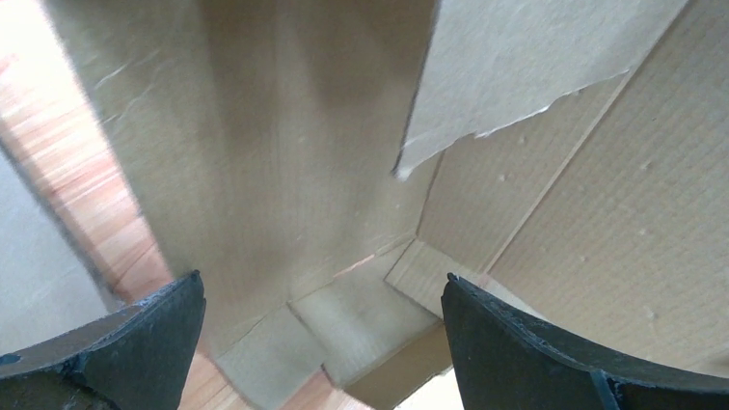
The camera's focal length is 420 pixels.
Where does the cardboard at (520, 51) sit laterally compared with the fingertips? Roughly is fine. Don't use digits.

Right four centimetres.

